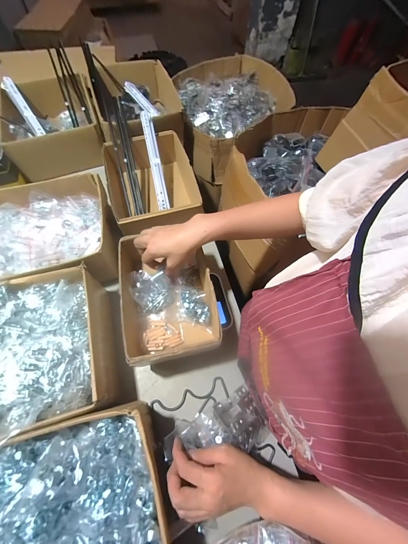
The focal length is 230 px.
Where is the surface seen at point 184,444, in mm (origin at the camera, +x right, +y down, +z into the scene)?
(-33, 292, 393)

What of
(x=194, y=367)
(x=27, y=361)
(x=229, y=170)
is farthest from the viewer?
(x=229, y=170)

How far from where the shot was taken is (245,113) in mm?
876

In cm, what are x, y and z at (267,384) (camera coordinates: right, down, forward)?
(8.6, 15.3, 31.6)

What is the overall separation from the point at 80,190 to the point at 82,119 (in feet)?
1.348

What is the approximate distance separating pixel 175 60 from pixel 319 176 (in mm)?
907

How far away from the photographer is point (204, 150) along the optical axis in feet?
2.597

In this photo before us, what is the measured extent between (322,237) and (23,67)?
4.514 feet

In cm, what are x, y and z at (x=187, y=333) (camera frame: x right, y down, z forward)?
(-3.5, 12.7, 48.2)

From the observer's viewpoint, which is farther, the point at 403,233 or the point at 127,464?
the point at 127,464

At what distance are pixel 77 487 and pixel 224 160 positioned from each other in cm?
85.6

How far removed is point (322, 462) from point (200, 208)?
1.637ft

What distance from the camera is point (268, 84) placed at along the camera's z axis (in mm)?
909

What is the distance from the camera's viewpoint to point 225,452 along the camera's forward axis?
13.78 inches

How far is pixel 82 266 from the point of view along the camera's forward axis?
0.459 metres

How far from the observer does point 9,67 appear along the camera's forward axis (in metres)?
0.970

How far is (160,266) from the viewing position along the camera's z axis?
0.469 metres

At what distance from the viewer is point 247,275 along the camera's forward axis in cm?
72.8

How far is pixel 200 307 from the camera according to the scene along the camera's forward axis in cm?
46.7

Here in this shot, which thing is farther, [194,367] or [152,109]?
[152,109]

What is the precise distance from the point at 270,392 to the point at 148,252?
0.294 meters

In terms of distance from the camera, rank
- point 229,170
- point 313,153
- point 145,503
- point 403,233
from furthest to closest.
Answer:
point 313,153 > point 229,170 > point 145,503 > point 403,233

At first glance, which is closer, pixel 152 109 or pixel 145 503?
pixel 145 503
